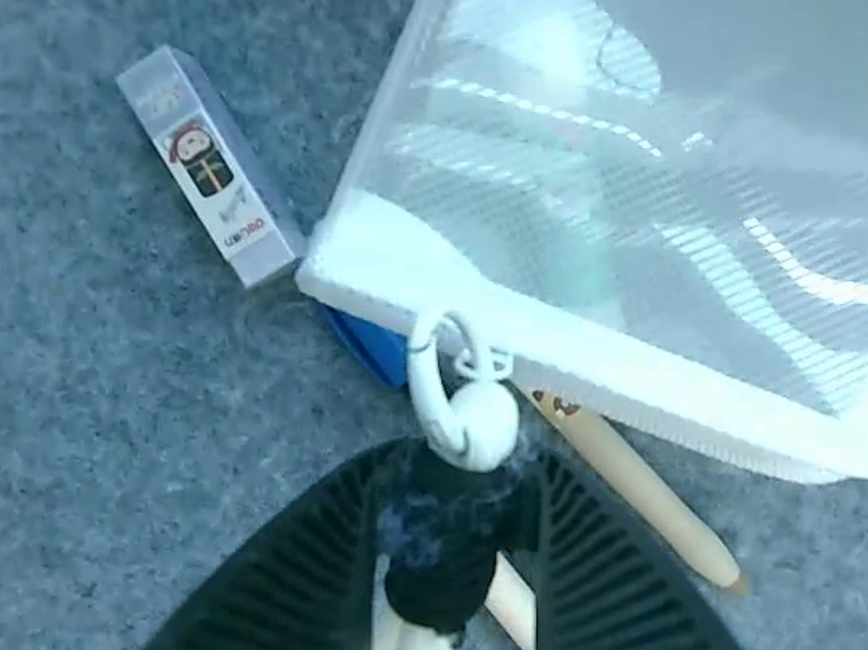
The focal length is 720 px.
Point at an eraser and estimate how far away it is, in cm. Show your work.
Position in the image: (187, 123)
Endpoints: (147, 57), (281, 273)
Apparent span = √((281 − 147)² + (273 − 57)²) = 254 px
Actual span ≈ 6.2 cm
Distance = focal length × actual span / apparent span = 720 × 6.2 / 254 = 17.6 cm
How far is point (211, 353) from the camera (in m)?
0.200
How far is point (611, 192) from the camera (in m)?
0.191
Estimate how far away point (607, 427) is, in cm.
19.4
